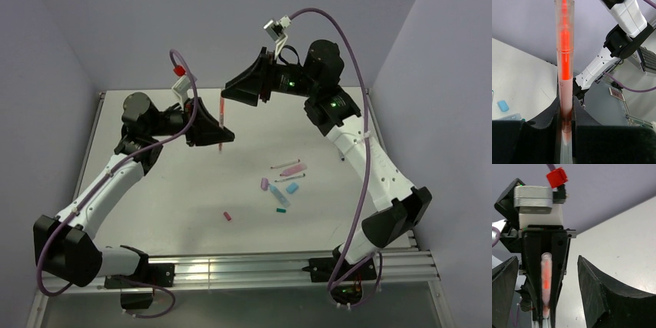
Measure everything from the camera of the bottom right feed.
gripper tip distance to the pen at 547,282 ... 4.0 centimeters
